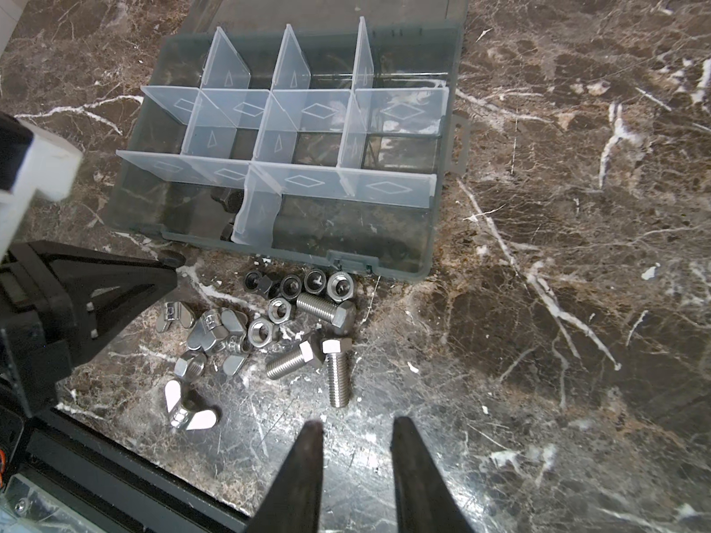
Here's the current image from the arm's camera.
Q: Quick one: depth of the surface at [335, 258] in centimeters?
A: 22.0
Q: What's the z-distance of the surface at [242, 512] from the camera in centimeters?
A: 24.8
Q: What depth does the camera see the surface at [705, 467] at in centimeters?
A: 18.5
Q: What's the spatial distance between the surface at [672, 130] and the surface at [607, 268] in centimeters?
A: 11.5
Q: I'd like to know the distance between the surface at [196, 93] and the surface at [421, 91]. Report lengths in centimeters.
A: 20.6
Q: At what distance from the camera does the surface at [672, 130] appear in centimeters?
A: 22.6
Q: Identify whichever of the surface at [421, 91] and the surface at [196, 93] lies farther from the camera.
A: surface at [196, 93]
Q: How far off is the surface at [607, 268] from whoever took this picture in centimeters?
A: 21.8
